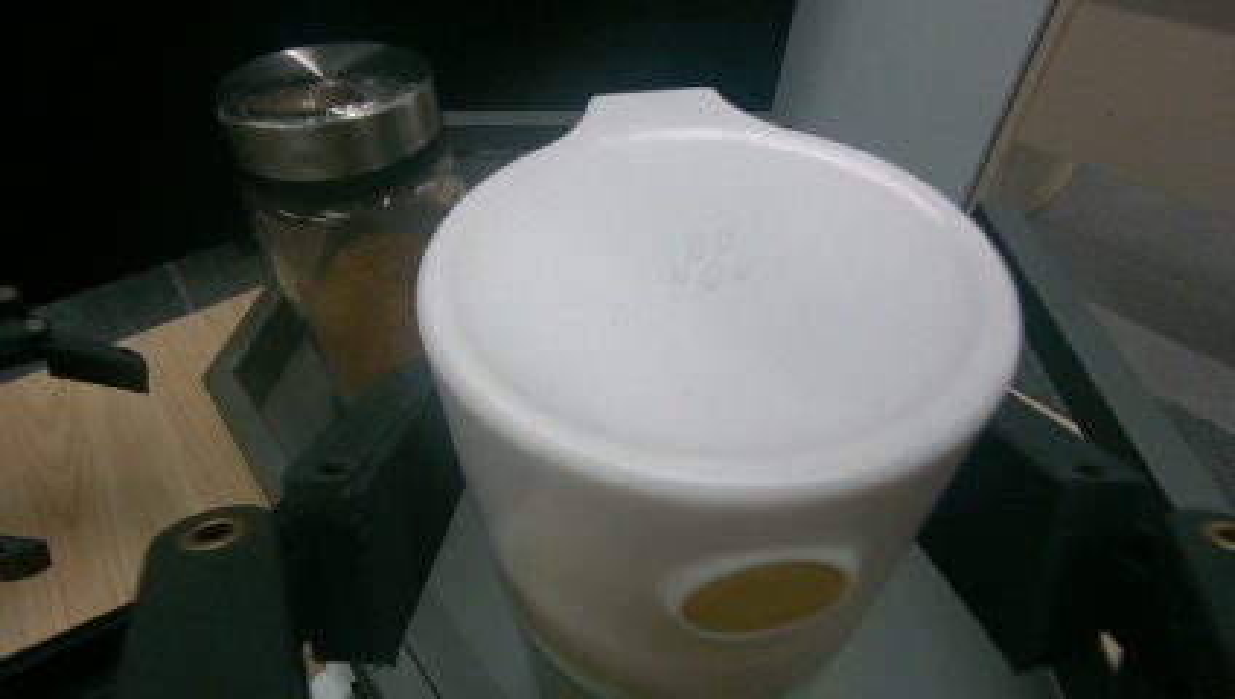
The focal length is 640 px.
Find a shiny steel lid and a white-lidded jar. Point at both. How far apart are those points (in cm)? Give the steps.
Shiny steel lid: at (327, 109), depth ≈ 15.5 cm
White-lidded jar: at (723, 313), depth ≈ 7.6 cm
Gap across the image ≈ 10.0 cm
Depth gap = 15.5 - 7.6 = 7.9 cm
Distance = sqrt(gap across the image^2 + depth gap^2) = sqrt(10.0^2 + 7.9^2) = 12.7 cm
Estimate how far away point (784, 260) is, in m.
0.081
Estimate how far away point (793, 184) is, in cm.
8.9
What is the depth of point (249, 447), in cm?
19.2
